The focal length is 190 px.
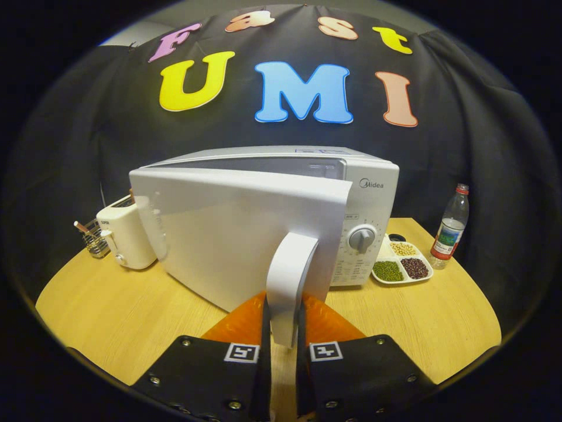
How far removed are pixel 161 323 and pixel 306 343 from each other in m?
0.287

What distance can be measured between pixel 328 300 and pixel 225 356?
0.261 metres

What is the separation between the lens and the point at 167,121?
0.549 m

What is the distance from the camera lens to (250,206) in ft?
0.415

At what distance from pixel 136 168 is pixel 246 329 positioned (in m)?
0.837

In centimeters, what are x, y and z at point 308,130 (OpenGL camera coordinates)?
(9.2, 31.1, -58.9)

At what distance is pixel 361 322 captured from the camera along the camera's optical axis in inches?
8.80

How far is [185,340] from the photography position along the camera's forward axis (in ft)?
0.206

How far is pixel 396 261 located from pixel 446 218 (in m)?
0.154

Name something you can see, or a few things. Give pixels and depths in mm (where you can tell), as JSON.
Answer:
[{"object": "bottle", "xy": [450, 226]}, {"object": "microwave", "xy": [367, 193], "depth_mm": 206}, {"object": "door handle", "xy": [289, 276], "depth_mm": 104}, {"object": "tabletop", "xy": [109, 317]}, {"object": "toaster", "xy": [124, 234], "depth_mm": 291}]

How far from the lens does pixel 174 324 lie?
0.218 metres

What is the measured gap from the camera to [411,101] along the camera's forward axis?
48.3 centimetres

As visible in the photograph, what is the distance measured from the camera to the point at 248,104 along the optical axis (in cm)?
55.2

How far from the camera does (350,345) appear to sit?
6.2 centimetres

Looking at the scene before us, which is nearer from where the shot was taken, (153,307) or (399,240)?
(153,307)

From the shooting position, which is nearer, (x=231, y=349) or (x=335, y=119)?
(x=231, y=349)

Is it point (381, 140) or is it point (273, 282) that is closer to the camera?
point (273, 282)

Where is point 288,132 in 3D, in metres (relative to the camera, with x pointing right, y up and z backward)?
(0.023, 0.301, -0.594)
